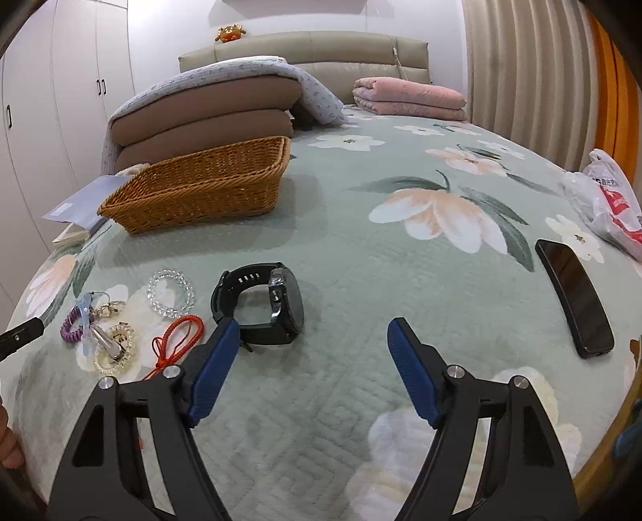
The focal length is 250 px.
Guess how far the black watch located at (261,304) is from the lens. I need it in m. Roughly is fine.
It's about 0.19 meters away.
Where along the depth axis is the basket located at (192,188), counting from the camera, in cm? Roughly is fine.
Looks like 24 centimeters.
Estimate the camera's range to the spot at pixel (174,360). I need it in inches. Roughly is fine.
Looks like 6 inches.
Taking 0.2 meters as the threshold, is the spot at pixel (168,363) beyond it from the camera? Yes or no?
no
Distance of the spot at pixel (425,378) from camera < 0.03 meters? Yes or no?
no
